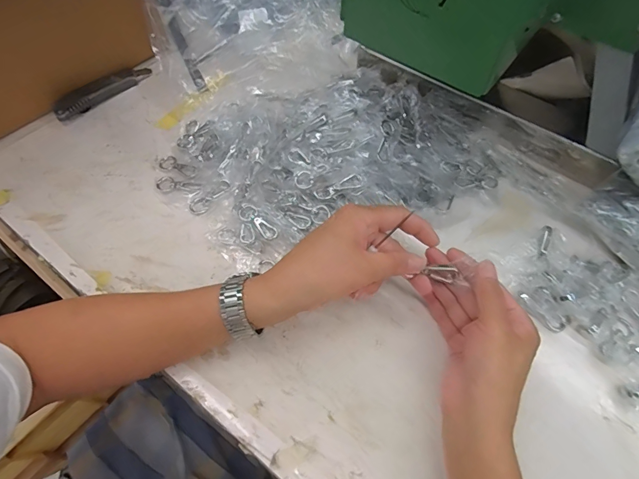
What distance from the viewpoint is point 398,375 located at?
38.3cm

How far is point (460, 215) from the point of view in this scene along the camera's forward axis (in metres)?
0.47

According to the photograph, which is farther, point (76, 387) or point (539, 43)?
point (539, 43)

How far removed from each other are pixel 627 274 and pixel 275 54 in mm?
516

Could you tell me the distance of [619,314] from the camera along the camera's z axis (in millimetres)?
402

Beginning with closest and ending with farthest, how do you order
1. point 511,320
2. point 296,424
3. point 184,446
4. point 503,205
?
point 511,320
point 296,424
point 184,446
point 503,205

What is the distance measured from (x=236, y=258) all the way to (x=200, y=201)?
0.09 metres

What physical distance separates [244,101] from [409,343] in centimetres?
38.1

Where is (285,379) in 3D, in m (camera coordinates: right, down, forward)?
(-0.033, 0.138, 0.382)

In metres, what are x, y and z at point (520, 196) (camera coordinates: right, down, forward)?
(0.248, -0.053, 0.479)

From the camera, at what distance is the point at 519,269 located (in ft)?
1.20

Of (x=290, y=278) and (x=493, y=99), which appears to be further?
(x=493, y=99)

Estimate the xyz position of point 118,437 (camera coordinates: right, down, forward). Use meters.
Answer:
(-0.210, 0.207, 0.405)

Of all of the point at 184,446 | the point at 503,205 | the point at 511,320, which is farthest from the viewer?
the point at 503,205

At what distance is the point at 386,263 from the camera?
34.4cm

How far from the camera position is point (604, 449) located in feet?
1.15

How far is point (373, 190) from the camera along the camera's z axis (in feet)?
1.49

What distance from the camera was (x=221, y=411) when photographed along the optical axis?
1.193 feet

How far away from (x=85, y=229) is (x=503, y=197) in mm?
506

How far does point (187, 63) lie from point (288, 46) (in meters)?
0.14

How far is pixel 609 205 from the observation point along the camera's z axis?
41.3 centimetres

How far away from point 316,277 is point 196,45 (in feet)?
1.35

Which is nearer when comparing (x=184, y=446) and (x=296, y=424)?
(x=296, y=424)
